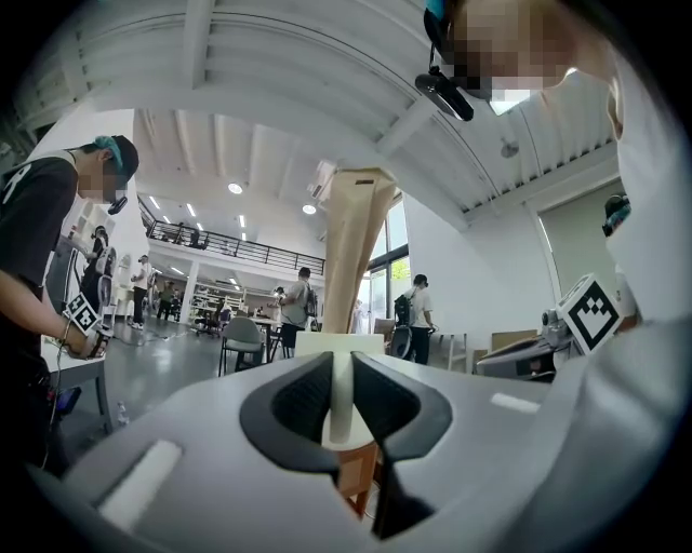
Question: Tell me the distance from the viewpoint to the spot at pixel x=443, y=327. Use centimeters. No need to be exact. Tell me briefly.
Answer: 237 cm.

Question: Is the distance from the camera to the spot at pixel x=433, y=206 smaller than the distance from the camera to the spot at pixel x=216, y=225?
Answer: yes

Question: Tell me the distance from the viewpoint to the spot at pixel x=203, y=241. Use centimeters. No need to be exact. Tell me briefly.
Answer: About 528 cm.

